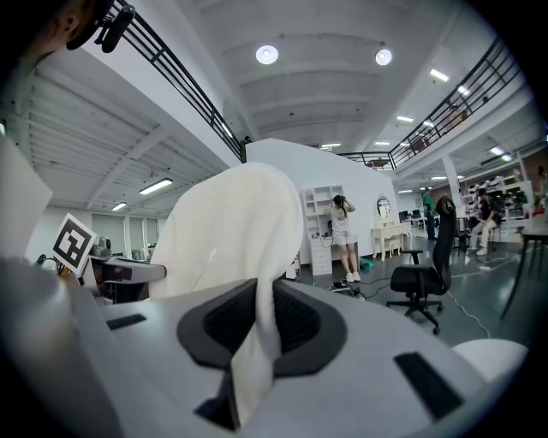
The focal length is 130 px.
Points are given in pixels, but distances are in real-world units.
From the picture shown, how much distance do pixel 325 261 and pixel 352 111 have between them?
6.45 m

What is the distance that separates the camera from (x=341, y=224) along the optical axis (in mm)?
2169

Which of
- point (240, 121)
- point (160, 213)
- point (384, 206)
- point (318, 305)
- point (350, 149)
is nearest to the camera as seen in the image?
point (318, 305)

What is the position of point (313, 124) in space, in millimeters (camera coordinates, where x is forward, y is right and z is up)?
(5143, 2163, 4477)

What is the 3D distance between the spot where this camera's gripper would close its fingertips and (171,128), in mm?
1889

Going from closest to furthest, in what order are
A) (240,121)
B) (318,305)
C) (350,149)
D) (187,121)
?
1. (318,305)
2. (187,121)
3. (240,121)
4. (350,149)

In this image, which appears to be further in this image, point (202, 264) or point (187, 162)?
point (187, 162)

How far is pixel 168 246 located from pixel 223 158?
2.32m

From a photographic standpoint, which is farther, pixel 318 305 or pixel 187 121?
pixel 187 121

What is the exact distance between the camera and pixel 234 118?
373.2cm

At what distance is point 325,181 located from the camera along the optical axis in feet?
9.45

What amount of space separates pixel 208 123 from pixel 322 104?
510.7 centimetres

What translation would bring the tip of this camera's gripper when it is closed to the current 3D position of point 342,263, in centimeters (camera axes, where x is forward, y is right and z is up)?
(197.6, 136.1, -75.6)

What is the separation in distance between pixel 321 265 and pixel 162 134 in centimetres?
328.0

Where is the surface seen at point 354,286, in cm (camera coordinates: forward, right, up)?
(159.9, 128.9, -101.7)

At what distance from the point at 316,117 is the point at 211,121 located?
16.821 ft

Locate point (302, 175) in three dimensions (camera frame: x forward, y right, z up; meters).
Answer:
(3.001, 0.838, 1.045)

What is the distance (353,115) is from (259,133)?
4536mm

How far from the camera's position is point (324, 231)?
8.906 feet

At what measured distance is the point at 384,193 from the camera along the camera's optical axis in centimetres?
260.4

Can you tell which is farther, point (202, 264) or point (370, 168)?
point (370, 168)

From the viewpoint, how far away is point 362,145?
547.9 centimetres

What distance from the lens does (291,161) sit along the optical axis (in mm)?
3085

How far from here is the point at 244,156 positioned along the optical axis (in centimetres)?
344.6

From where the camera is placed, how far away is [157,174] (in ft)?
7.25

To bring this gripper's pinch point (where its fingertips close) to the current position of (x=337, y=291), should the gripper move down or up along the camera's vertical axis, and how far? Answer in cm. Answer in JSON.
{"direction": "down", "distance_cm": 84.5}

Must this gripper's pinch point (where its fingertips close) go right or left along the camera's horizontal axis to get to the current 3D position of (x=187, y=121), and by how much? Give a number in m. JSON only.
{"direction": "left", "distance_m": 0.989}
